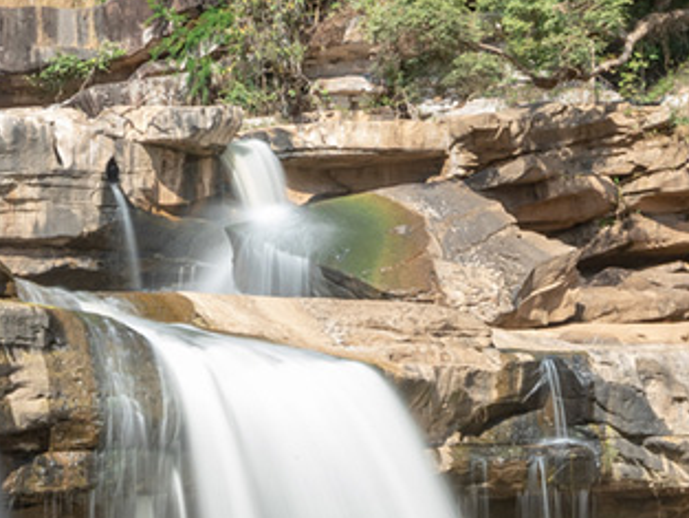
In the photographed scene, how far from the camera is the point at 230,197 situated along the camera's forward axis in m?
15.4

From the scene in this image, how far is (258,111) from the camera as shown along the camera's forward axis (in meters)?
18.9

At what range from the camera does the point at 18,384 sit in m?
7.81

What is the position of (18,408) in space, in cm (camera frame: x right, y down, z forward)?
(-198, 91, 776)

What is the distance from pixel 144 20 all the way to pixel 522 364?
39.8 feet

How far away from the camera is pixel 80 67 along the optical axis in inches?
777

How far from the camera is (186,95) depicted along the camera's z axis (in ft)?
64.6

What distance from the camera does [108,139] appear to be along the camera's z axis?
46.5 ft

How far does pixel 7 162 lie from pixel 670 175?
7853mm

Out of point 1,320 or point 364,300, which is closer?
point 1,320

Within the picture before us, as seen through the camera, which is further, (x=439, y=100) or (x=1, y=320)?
(x=439, y=100)

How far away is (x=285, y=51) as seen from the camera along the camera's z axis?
19.1 meters

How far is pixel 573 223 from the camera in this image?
55.0ft

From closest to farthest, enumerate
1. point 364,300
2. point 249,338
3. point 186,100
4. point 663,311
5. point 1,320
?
point 1,320 < point 249,338 < point 364,300 < point 663,311 < point 186,100

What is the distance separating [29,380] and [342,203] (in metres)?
8.00

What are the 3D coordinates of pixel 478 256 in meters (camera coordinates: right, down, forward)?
(1.47, -0.02, 15.08)

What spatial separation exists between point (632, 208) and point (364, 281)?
3.83 meters

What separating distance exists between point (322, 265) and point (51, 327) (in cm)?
666

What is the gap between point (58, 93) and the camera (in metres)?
19.9

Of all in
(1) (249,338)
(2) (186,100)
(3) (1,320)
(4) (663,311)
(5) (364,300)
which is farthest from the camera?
(2) (186,100)

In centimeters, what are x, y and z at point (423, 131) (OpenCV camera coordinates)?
(92, -153, 1617)

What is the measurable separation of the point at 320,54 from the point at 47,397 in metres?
12.3
